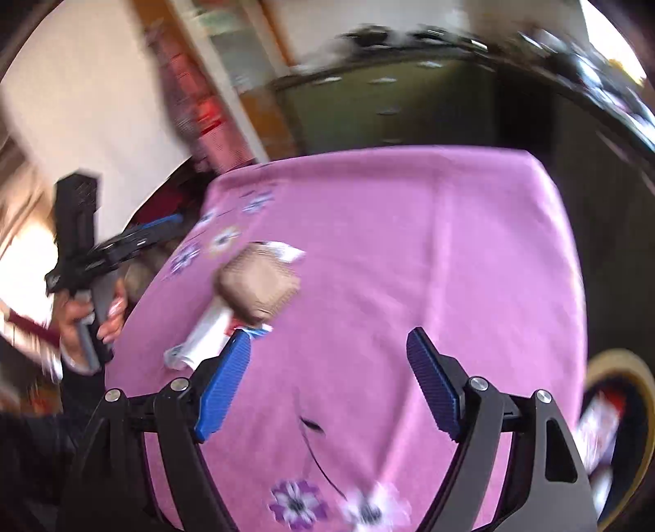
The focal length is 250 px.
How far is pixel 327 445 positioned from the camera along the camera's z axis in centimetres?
15.4

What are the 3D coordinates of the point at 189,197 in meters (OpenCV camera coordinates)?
(-1.005, -0.547, 1.626)

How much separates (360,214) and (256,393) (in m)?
0.23

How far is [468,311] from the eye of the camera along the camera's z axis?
7.17 inches

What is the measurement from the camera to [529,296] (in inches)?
6.49

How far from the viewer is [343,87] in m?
1.28

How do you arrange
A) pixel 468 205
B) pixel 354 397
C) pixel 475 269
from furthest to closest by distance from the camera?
pixel 468 205 > pixel 475 269 > pixel 354 397

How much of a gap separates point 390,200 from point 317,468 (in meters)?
0.29

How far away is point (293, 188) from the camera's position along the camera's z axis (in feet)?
1.29

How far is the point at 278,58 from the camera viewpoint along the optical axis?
1350 mm

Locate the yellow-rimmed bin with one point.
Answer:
(618, 413)

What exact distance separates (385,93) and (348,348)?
1.62 m

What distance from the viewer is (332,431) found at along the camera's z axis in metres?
0.16

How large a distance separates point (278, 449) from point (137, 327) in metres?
0.31

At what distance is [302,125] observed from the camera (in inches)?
60.66

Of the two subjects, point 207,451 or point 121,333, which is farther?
point 121,333

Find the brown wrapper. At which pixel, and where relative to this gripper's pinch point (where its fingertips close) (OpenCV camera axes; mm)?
[257,281], offset (-60, -27, 86)

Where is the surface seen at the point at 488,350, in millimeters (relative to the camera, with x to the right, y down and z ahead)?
(126, 61, 156)

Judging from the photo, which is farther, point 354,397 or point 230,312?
point 230,312

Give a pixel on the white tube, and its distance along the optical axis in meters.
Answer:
(204, 336), 0.196 meters
